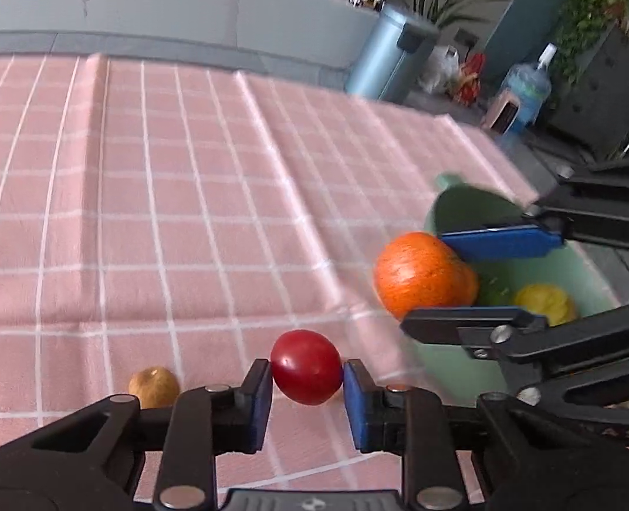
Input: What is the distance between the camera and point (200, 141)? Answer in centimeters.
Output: 36.9 cm.
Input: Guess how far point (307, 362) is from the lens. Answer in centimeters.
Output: 13.8 cm.
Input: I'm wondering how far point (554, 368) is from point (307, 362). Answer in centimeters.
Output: 8.3 cm.
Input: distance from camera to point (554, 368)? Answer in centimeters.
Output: 12.6 cm.
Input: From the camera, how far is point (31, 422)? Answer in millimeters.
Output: 166 mm.
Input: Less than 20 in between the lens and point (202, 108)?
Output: Yes.
